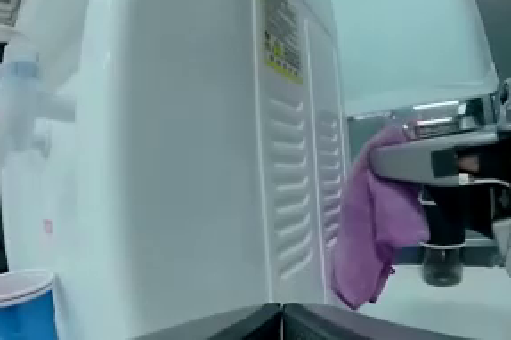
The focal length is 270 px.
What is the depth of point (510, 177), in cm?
14.2
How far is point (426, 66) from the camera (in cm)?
60.4
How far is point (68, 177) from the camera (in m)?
0.165
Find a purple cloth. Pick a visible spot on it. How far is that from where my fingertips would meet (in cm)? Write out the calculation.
Where the fingertips would meet: pixel (295, 298), depth ≈ 11.0 cm
Purple cloth: pixel (378, 219), depth ≈ 20.4 cm
Forward = object depth - fingertip depth = 20.4 - 11.0 = 9.4 cm
Right of the fingertips ≈ 7.2 cm
Down from the fingertips ≈ -1.8 cm
Straight-line distance = √(forward² + right² + down²) = √(9.4² + 7.2² + (-1.8)²) = 12.0 cm
